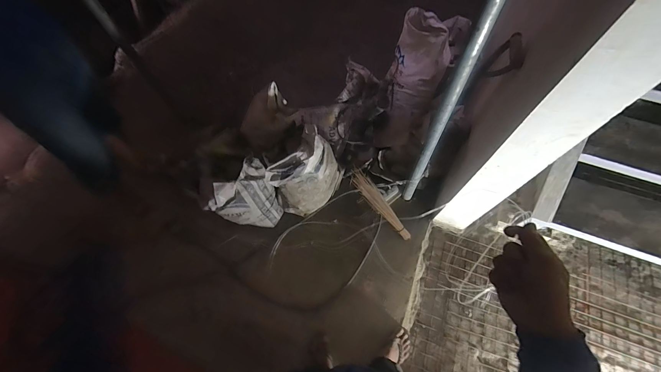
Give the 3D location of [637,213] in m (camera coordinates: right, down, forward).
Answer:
(1.586, 0.140, 1.490)

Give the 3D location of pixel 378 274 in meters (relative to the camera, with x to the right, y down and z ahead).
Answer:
(0.237, 0.437, 1.429)

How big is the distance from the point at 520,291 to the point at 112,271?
172.5 cm

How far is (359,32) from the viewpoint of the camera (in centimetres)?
221.0

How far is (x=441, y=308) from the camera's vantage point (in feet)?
4.598

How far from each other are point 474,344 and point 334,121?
51.70 inches

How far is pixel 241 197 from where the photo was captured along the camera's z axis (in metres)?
1.221

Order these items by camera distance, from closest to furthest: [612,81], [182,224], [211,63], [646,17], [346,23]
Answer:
[646,17]
[612,81]
[182,224]
[211,63]
[346,23]

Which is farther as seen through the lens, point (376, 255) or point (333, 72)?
point (333, 72)

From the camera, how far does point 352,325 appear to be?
1.340 m

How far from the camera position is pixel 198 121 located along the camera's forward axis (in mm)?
1813

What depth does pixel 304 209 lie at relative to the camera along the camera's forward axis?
1416 mm

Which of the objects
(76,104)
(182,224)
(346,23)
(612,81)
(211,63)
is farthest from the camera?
(346,23)

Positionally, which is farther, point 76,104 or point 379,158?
point 379,158

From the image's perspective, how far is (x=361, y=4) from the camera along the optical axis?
2.105 meters

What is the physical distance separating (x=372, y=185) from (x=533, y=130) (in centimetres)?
75.5

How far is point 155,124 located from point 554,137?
176.7cm

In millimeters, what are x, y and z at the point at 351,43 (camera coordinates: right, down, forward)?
(162, -1107, 2233)

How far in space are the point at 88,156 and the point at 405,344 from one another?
5.551 ft

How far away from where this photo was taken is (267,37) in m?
2.028

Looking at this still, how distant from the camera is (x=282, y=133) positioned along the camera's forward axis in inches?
52.32

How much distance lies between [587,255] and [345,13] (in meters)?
2.121
